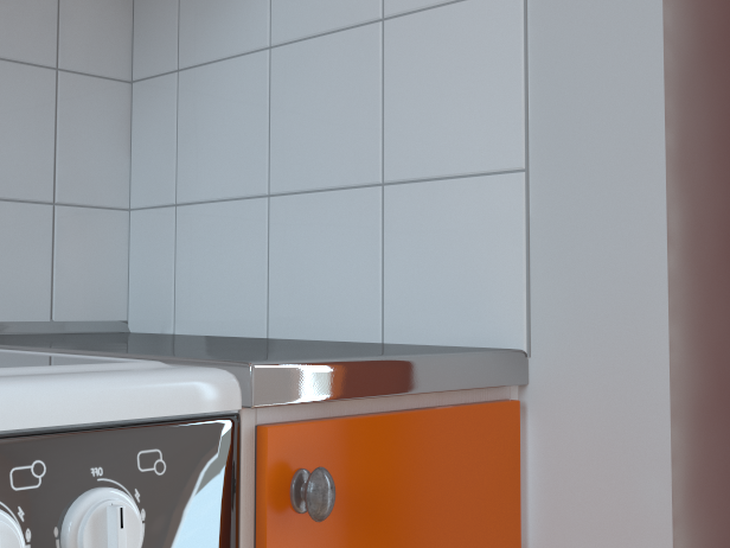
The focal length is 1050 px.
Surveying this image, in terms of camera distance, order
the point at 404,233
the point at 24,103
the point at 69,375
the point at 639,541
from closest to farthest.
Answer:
1. the point at 69,375
2. the point at 639,541
3. the point at 404,233
4. the point at 24,103

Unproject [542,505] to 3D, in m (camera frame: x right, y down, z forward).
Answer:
(0.17, 0.22, 1.03)

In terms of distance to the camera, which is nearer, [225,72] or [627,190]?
[627,190]

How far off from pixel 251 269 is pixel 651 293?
53 centimetres

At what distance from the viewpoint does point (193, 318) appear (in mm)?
1387

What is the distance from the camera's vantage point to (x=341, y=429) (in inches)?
33.3

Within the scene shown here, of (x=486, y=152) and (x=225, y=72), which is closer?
(x=486, y=152)

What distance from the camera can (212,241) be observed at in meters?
1.37

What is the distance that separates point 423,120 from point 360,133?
91 millimetres

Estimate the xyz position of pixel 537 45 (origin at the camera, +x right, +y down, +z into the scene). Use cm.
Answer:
(17, -23, 105)

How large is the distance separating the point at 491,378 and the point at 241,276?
0.44 m

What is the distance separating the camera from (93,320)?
1.45 m

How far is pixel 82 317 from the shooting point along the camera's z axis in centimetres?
144

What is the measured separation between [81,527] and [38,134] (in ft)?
2.83

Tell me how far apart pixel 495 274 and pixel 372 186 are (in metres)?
0.20

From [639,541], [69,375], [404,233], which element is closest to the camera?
[69,375]

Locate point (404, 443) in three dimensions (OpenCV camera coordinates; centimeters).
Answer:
(3, 14, 90)

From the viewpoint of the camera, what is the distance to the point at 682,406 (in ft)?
3.17

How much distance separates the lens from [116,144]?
1482 mm

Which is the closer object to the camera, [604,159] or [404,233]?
[604,159]

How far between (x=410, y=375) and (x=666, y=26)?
392mm

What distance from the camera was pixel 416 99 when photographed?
1.14 meters

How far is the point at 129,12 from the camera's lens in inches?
59.1
